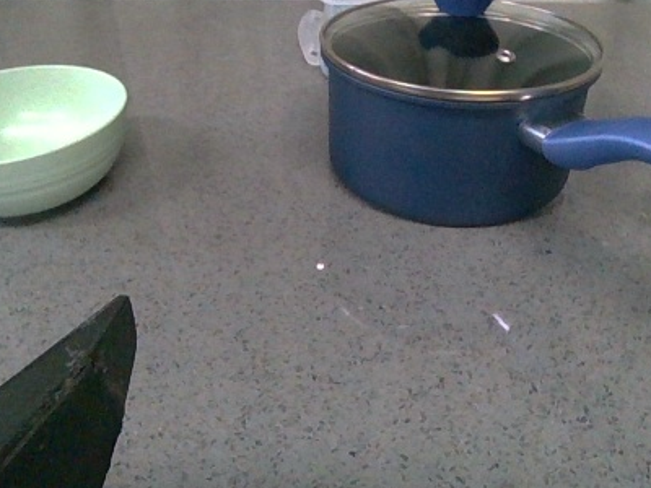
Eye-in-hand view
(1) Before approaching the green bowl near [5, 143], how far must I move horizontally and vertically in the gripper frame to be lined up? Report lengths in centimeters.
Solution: left by 23.3, down by 13.5
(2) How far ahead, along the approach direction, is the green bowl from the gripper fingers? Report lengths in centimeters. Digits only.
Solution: 31.1
